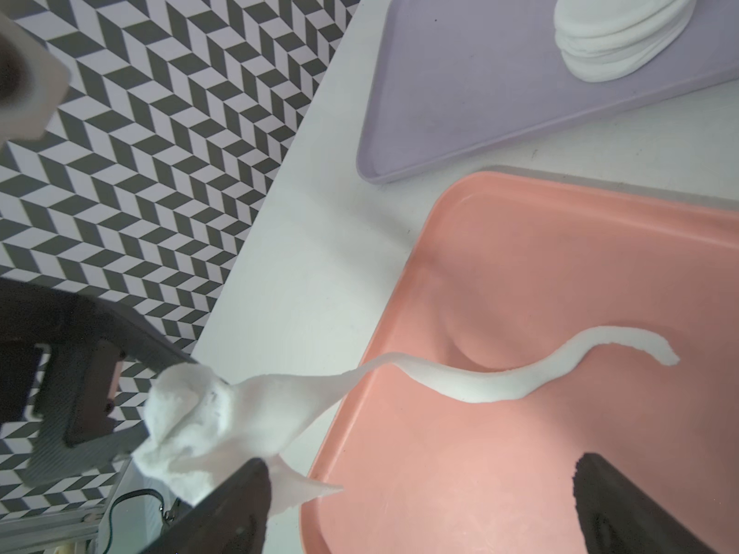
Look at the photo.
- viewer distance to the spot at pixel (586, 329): 0.138 m
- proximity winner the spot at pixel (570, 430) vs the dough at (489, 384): the spot at pixel (570, 430)
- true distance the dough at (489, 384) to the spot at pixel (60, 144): 0.495 m
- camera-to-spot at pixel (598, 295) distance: 0.138 m
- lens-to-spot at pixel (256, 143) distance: 0.477 m
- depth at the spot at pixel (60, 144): 0.377 m
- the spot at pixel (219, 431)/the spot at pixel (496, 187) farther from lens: the spot at pixel (496, 187)
